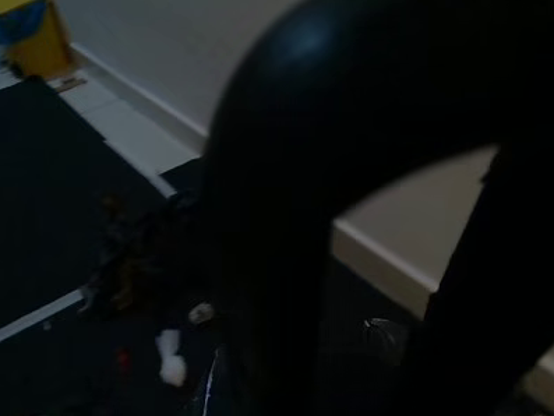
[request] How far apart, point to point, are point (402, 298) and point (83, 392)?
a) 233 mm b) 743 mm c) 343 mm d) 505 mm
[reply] d)
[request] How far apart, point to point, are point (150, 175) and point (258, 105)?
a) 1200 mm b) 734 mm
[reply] a)
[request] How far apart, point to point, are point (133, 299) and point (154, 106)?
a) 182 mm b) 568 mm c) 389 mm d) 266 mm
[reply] b)
